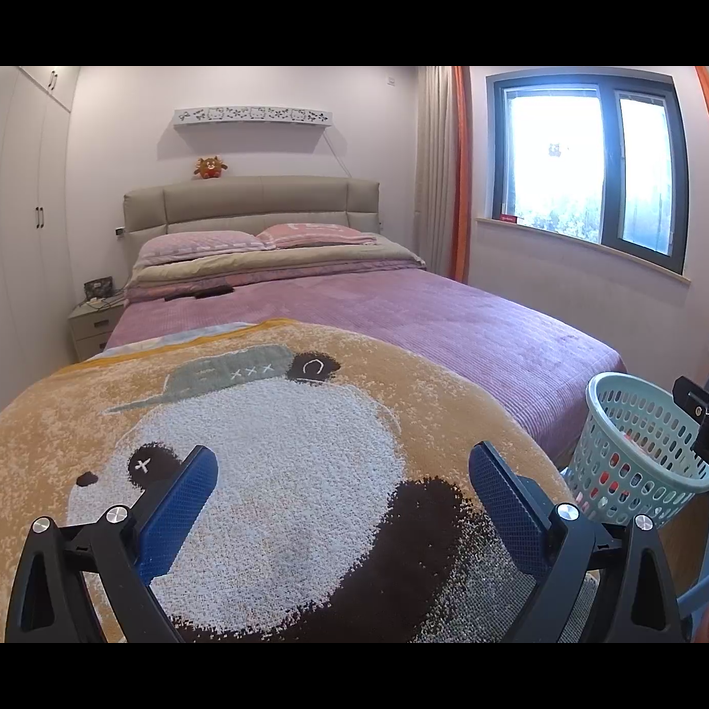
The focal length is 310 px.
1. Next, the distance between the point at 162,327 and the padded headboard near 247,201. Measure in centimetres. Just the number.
130
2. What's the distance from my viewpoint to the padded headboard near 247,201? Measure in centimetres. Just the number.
183
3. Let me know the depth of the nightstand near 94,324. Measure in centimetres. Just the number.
144
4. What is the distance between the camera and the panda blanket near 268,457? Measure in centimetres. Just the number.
21
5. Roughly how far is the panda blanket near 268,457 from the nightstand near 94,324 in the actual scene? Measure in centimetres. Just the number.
199
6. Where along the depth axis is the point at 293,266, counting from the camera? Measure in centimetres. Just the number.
154
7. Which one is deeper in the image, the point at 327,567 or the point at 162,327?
point at 162,327
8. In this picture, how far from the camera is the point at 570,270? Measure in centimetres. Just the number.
156
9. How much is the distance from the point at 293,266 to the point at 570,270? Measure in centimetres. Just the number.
166
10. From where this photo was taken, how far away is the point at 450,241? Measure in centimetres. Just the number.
228
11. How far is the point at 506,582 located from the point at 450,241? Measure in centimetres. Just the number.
248
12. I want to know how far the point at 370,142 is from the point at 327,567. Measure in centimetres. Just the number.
282
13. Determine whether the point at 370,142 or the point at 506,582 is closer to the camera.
point at 506,582
